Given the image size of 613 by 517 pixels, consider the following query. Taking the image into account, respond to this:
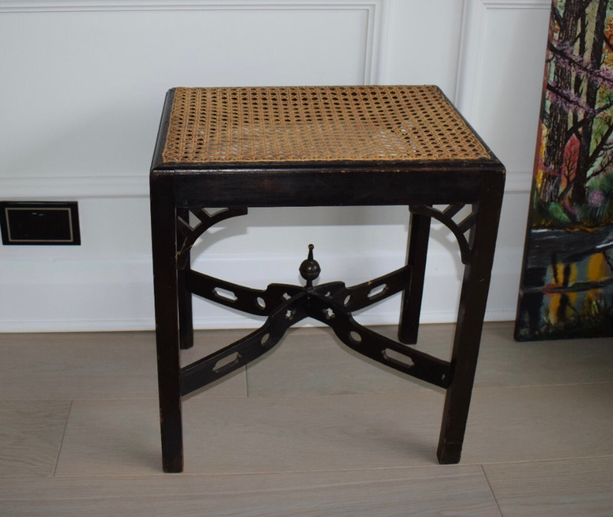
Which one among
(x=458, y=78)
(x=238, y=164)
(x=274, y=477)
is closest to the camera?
(x=238, y=164)

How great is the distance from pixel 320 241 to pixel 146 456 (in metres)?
0.55

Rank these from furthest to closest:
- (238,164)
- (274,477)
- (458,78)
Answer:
(458,78) → (274,477) → (238,164)

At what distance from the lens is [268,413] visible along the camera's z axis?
4.49 feet

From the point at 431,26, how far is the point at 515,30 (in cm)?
16

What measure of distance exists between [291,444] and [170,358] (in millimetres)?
285

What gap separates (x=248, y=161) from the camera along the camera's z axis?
1.03 m

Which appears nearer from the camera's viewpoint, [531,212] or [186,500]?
[186,500]

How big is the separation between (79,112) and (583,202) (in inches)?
38.1

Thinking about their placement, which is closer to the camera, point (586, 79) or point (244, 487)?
point (244, 487)

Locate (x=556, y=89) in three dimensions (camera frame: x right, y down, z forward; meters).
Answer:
(0.46, -0.31, 1.44)

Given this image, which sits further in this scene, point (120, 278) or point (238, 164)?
point (120, 278)

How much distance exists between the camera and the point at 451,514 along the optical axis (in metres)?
1.17

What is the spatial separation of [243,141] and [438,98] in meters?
0.36

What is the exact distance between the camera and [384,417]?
4.49 feet

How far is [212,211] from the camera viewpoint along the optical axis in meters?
1.53

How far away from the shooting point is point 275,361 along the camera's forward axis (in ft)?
4.98

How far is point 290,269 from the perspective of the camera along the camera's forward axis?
1585 mm

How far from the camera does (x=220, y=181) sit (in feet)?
3.38

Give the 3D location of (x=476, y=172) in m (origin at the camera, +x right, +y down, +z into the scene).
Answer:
(0.23, -0.12, 1.06)

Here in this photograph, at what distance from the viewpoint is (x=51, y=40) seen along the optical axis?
1372mm

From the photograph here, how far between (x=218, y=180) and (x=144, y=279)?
0.60 meters

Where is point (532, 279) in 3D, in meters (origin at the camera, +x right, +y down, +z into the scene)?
(0.45, 0.04, 1.56)
